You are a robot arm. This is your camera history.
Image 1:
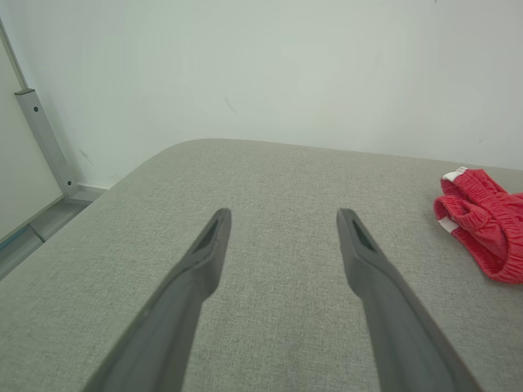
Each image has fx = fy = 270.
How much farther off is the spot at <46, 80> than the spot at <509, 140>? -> 5.8 inches.
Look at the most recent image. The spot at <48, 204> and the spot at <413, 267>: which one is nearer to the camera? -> The spot at <413, 267>.
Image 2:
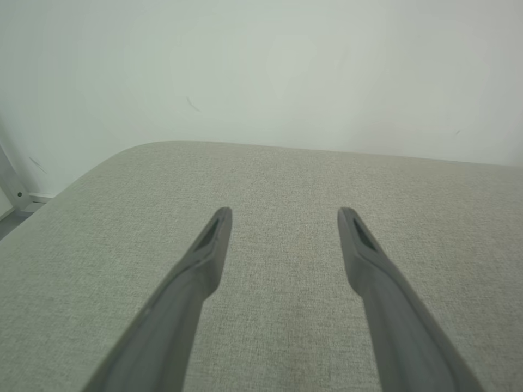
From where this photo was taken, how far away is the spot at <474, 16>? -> 15.6 inches.
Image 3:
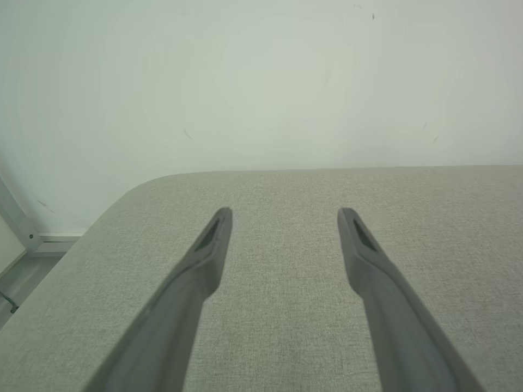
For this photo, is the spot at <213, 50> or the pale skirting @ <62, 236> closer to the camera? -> The spot at <213, 50>.
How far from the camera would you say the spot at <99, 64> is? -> 20.7 inches.
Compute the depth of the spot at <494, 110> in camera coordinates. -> 20.4 inches.
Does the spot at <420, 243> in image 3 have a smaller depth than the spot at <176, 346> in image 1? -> No.
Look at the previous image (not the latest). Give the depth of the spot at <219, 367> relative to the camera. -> 6.2 inches.
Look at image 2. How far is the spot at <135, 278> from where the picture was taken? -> 8.1 inches.
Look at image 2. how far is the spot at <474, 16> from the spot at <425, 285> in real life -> 19.0 inches.
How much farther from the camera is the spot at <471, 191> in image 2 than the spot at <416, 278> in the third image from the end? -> 3.3 inches.
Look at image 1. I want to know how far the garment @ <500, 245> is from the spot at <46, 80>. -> 35.4 inches.
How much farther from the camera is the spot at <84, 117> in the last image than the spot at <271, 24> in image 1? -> 3.8 inches.
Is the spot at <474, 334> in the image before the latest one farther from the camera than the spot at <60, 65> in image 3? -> No.
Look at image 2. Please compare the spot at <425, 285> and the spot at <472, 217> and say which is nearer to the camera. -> The spot at <425, 285>.
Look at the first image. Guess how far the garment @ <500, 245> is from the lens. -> 7.6 inches.
